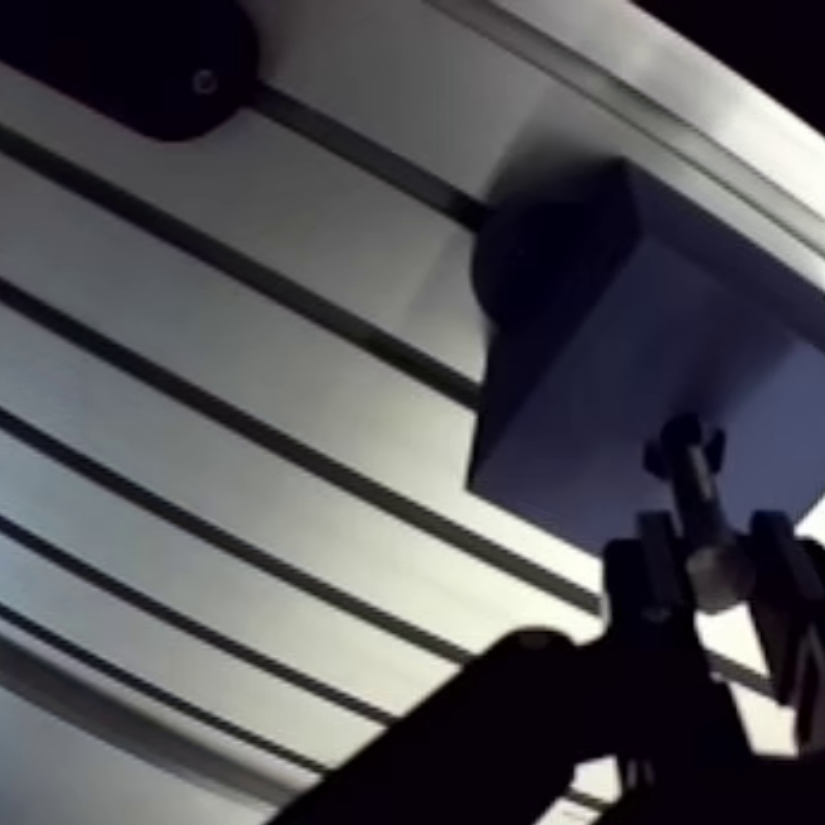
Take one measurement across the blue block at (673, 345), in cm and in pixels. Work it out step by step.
True size ~ 8.9 cm
Endpoints: (552, 532), (743, 239)
Size in pixels = sqrt((743 - 552)**2 + (532 - 239)**2) = 350 px
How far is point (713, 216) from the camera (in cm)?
24.7
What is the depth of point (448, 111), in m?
0.235
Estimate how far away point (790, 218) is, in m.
0.253
